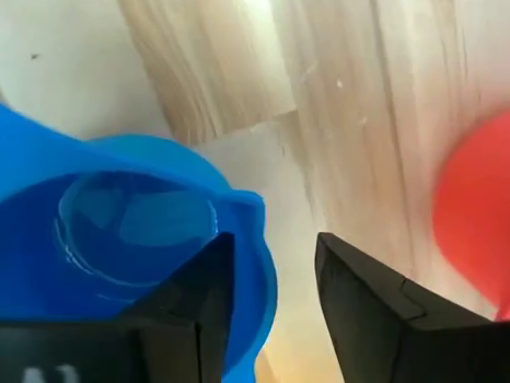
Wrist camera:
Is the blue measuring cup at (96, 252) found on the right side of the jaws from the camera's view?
No.
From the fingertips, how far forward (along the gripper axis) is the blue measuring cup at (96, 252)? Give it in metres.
About 0.011 metres.
